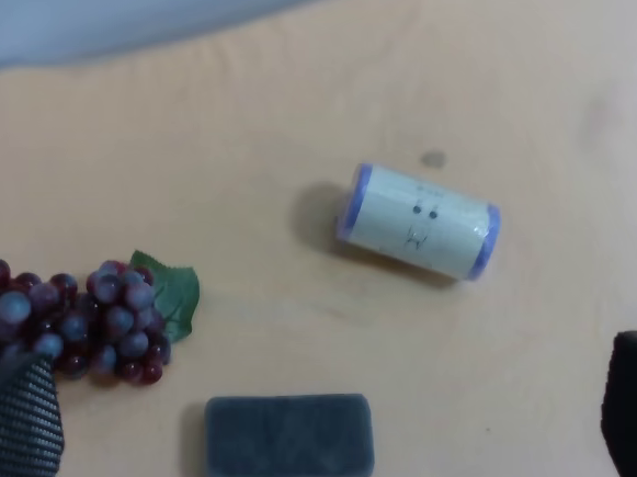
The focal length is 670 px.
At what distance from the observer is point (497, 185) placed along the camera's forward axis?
593 millimetres

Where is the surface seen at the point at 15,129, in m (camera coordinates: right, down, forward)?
(-0.239, -0.086, 0.531)

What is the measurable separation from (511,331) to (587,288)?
0.083m

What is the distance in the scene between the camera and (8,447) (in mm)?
102

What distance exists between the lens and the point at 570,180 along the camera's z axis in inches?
24.00

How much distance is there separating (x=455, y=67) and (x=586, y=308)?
25.7 cm

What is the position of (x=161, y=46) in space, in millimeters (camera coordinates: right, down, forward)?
(-140, -171, 597)

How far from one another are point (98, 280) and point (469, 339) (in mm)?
280

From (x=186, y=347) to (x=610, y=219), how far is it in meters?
0.382

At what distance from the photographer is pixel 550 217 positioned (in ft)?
1.924

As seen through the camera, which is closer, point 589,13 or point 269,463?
point 269,463

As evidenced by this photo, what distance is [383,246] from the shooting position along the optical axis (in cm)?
50.9

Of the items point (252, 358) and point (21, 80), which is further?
point (21, 80)

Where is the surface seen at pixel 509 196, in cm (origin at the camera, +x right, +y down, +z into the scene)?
(16.7, -3.7, 58.9)

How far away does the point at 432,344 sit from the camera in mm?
513

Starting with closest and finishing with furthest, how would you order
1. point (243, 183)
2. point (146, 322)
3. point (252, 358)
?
1. point (146, 322)
2. point (252, 358)
3. point (243, 183)

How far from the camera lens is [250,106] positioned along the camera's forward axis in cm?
58.4

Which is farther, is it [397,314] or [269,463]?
[397,314]

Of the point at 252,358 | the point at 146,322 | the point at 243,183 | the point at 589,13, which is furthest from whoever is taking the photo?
the point at 589,13

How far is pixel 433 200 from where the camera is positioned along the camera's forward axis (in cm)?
50.0

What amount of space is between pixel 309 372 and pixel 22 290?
7.94 inches

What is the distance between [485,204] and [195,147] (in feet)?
0.781

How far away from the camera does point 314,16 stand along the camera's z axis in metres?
0.645
